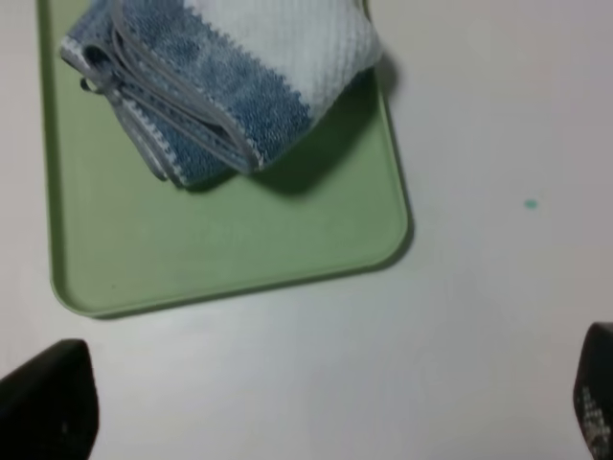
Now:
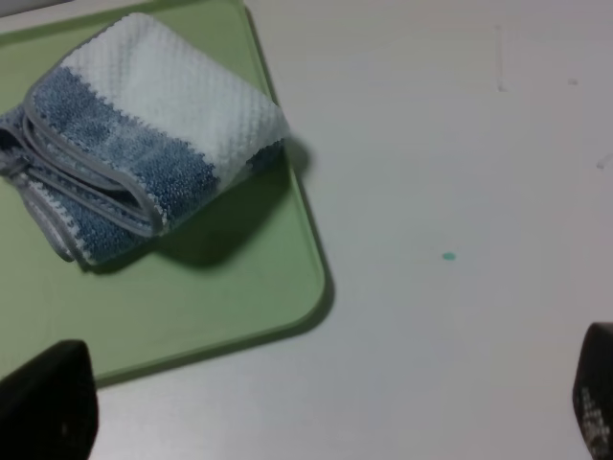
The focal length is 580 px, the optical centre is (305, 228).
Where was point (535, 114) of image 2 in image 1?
out of view
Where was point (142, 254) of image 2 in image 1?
[231, 175]
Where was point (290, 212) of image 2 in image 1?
[376, 141]
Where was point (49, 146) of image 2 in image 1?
[140, 64]
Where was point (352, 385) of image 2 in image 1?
[426, 323]
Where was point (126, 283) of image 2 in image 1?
[217, 204]
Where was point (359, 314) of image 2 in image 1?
[437, 256]
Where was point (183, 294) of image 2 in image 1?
[271, 221]
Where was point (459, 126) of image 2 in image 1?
[564, 52]
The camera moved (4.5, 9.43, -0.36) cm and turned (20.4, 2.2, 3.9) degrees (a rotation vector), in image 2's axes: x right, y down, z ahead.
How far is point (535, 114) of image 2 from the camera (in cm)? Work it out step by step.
Match in image 1: out of view, so can't triangulate
Depth ≈ 43.9 cm
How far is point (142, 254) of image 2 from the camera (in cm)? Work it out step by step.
Match in image 1: (231, 175)
Lens distortion: small
Corrected for the turn = (231, 175) rotated by (-20.4, -2.2, -3.9) degrees = (209, 392)
Disparity in y = 392 - 254 = 138 px
Pixels from centre = 392 - 228 = 164 px
Depth = (focal length × move down - pixels from centre × move ahead) / disparity = (580 × 9.43 - 164 × (-0.36)) / 138 = (5469.4 - (-59.04)) / 138 = 5528.44 / 138 = 40.1 cm
